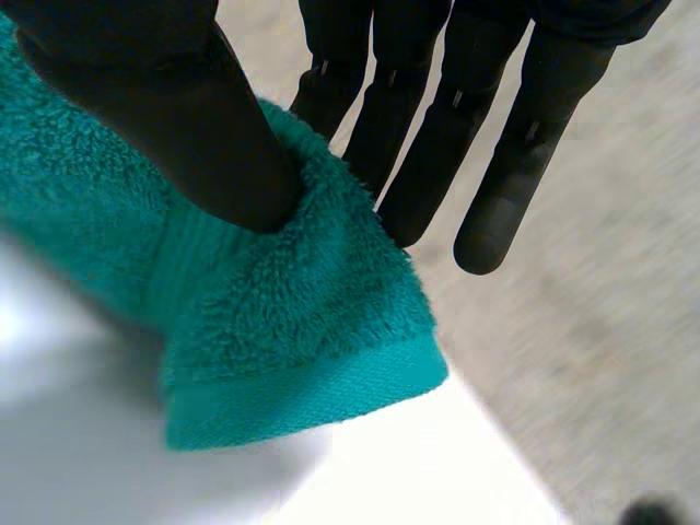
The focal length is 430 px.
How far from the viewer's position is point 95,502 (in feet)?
0.590

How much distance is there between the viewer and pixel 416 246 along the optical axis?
1.826ft

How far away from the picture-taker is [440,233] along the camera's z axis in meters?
0.546
